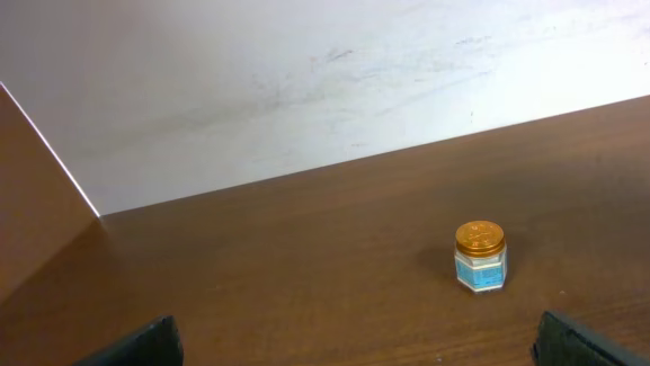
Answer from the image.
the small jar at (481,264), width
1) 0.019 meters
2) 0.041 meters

2

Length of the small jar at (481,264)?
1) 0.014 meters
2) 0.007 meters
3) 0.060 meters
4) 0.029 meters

3

